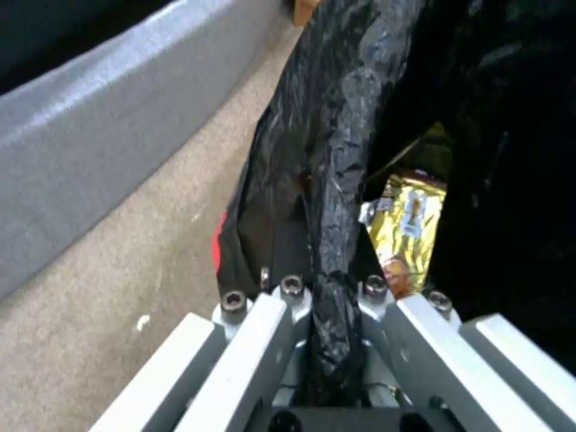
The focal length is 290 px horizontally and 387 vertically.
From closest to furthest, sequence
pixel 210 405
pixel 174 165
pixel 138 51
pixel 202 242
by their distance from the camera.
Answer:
pixel 210 405 < pixel 138 51 < pixel 202 242 < pixel 174 165

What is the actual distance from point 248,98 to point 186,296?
14.21 inches

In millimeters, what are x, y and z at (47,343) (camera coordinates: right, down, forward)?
(-325, 129, 392)

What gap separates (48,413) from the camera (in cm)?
35.8

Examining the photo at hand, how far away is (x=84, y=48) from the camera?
36.6 cm

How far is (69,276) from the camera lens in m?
0.43

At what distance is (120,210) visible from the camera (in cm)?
49.3

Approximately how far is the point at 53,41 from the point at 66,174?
123 mm

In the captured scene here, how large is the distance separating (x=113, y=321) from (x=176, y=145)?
254 mm

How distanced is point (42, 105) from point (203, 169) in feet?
0.83

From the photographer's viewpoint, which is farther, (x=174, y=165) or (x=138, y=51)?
(x=174, y=165)

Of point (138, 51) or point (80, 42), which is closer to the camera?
point (80, 42)

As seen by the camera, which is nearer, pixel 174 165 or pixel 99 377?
pixel 99 377

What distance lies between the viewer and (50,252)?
0.43 meters

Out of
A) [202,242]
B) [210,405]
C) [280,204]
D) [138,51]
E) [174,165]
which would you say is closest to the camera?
[210,405]

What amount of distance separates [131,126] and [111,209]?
11.9 cm

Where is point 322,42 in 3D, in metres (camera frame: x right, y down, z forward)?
(0.013, -0.049, 0.111)

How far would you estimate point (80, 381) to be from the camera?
377 millimetres

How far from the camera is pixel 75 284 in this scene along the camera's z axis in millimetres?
431

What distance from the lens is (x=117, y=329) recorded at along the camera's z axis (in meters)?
0.41

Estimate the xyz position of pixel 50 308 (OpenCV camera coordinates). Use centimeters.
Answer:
(-33.6, 9.8, 41.1)

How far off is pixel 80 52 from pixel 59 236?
0.20 metres

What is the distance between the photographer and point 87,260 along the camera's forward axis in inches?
17.67
